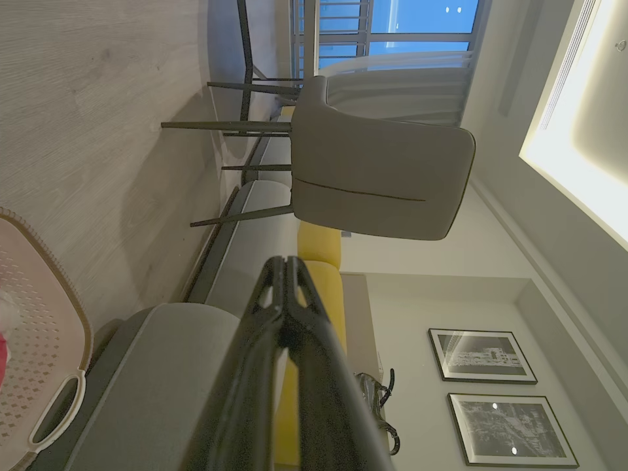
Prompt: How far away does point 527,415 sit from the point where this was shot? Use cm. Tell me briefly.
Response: Seen from the camera, point 527,415 lies at a depth of 200.7cm.

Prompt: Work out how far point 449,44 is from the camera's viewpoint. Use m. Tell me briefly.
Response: The camera is separated from point 449,44 by 3.312m.

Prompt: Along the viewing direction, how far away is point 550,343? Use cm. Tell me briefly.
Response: Point 550,343 lies at roughly 228.6cm from the camera.

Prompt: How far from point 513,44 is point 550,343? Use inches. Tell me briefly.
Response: The real-world distance between point 550,343 and point 513,44 is approximately 107.7in.

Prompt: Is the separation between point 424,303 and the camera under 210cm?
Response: No

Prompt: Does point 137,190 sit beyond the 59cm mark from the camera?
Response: Yes

